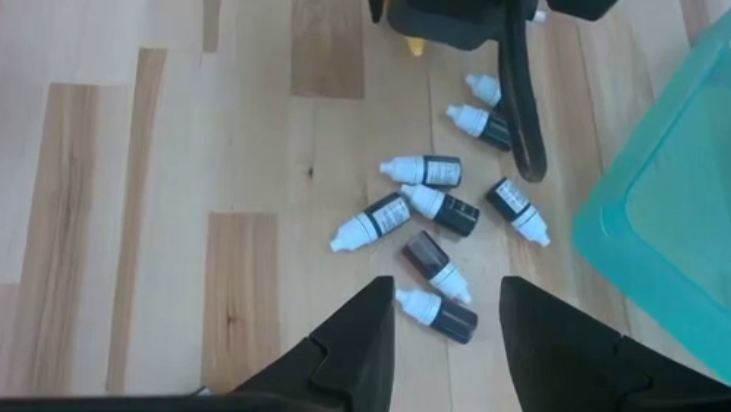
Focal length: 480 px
Question: the point at (12, 90) vs the point at (353, 380), which is further away
Format: JSON
Answer: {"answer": "point at (12, 90)"}

Question: What is the depth separation between the point at (560, 276) and the point at (618, 31), the farther of the two (mm)? Format: JSON
Answer: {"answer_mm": 60}

Question: how far away is the point at (492, 339) from the camera in this shot
Answer in mm. Format: JSON
Answer: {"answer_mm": 275}

